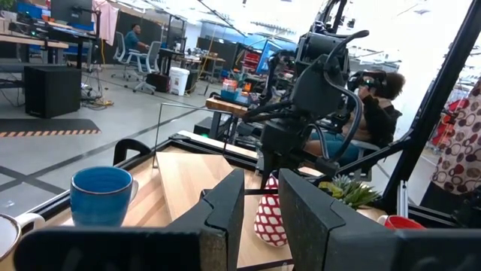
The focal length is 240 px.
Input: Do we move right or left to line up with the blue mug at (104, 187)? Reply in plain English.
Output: The blue mug at (104, 187) lies to the gripper's left.
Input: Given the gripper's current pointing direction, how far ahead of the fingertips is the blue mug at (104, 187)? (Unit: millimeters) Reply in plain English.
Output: Counting only the direction the gripper points, the blue mug at (104, 187) is ahead of the jaw tips by 263 mm.
